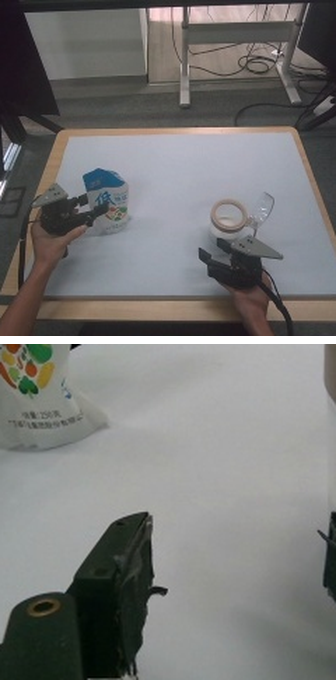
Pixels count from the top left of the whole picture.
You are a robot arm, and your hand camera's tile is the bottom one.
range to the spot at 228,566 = 6 in
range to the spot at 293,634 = 5 in
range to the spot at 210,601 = 6 in
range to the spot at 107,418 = 12 in
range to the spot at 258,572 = 6 in
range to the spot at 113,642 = 3 in
